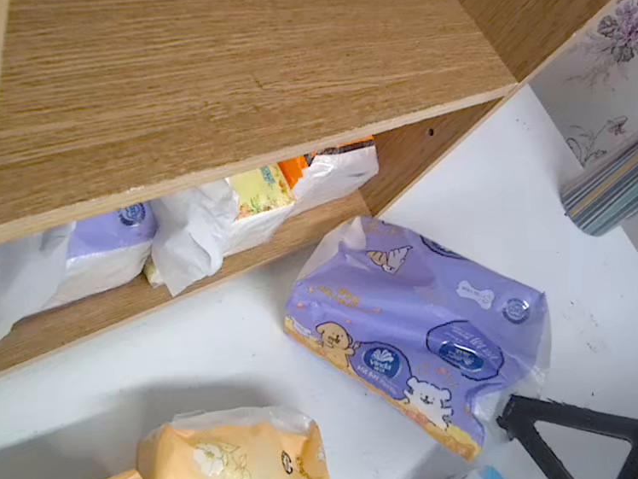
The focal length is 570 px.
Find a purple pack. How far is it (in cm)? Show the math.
Position in the image: (428, 326)
Opposite edges: (319, 245), (514, 384)
Span in the image = √((514 − 319)² + (384 − 245)²) = 239 px
Actual span ≈ 13.2 cm
Depth = focal length × actual span / span in the image = 570 × 13.2 / 239 = 31.5 cm
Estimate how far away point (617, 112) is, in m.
0.734
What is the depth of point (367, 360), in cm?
34.3
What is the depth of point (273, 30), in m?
0.264
